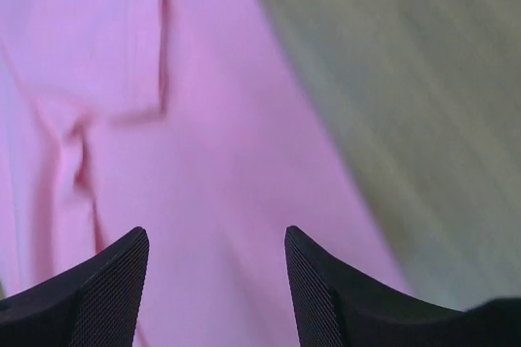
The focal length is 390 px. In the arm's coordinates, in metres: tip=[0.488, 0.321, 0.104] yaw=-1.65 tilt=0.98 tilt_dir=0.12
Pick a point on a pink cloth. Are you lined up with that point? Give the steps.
Pink cloth: pixel (122, 96)
Spot straight below the gripper: (257, 229)
Gap right in the picture ≈ -0.090 m
Gap up in the picture ≈ 0.087 m
Picture right, in the arm's axes = (cos(yaw), sin(yaw)) = (cos(-1.65), sin(-1.65)) = (-0.079, -0.997)
Picture up, in the arm's axes = (-sin(yaw), cos(yaw)) = (0.997, -0.079)
Move = gap right * picture right + gap up * picture up = -0.090 * (-0.079, -0.997) + 0.087 * (0.997, -0.079) = (0.094, 0.083) m
Target = tip + move = (0.488, 0.321) + (0.094, 0.083) = (0.582, 0.404) m
Length of the move = sqrt(0.094^2 + 0.083^2) = 0.125 m
Lined up (within 0.02 m)? 0.125 >= 0.02, so no
